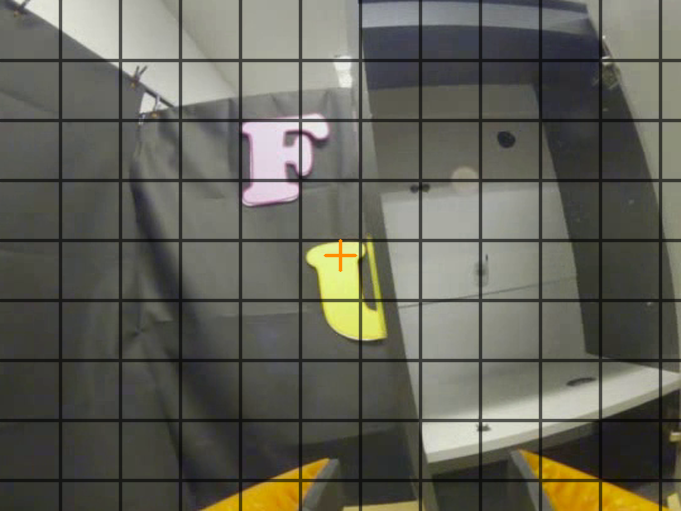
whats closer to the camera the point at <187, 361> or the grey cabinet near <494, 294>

the grey cabinet near <494, 294>

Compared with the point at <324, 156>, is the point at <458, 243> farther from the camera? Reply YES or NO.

NO

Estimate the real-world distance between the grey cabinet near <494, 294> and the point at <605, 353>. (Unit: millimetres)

around 213 mm

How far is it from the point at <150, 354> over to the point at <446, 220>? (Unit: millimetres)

around 732 mm

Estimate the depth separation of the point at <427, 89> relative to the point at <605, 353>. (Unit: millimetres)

around 87 mm

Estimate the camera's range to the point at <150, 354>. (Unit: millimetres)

around 845 mm

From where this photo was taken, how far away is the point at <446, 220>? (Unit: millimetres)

around 593 mm

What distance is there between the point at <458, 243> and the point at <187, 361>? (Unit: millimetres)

around 666 mm

